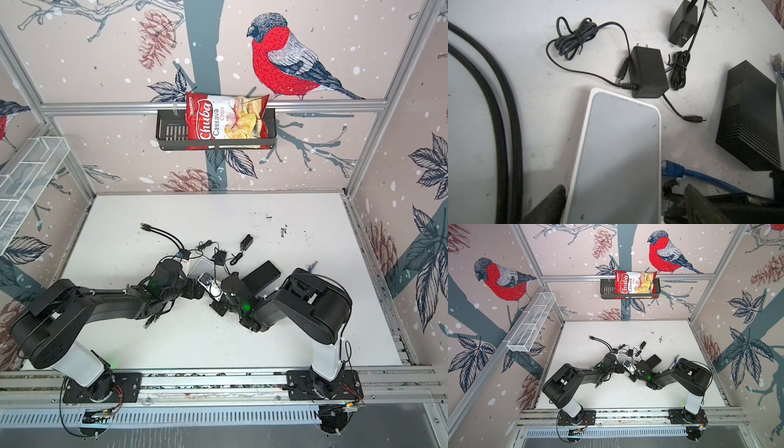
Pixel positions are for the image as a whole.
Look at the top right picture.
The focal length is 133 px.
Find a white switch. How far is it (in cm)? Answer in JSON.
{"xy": [616, 155], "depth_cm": 10.5}
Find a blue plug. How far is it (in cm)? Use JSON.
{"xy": [671, 168], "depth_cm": 12.2}
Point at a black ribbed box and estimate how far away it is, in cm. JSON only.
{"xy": [749, 114], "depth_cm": 16.8}
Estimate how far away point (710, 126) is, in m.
0.176
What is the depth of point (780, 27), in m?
0.387
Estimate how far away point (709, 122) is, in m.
0.178
